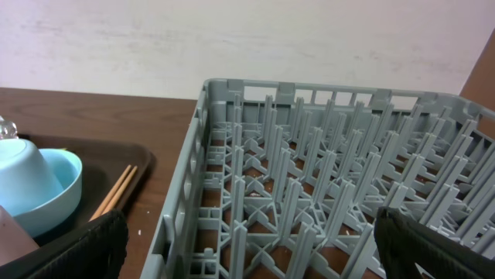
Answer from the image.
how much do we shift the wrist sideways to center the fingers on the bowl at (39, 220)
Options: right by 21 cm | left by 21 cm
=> left by 21 cm
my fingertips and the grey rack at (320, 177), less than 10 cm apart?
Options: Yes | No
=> No
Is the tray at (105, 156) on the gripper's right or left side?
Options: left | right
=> left
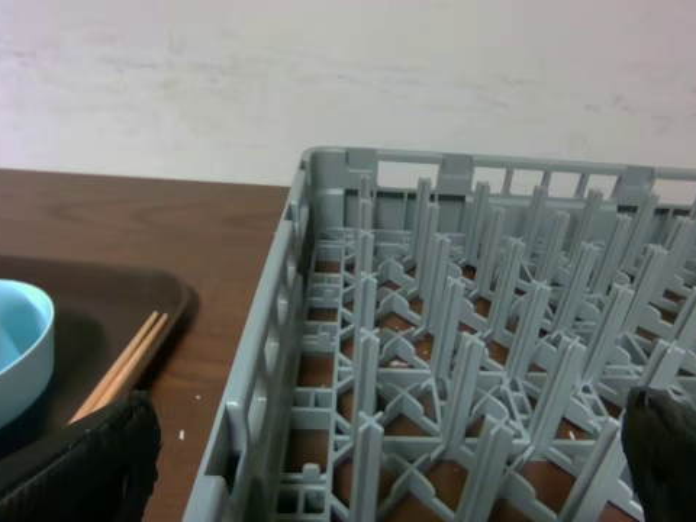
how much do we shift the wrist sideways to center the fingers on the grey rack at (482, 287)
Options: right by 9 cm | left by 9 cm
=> right by 9 cm
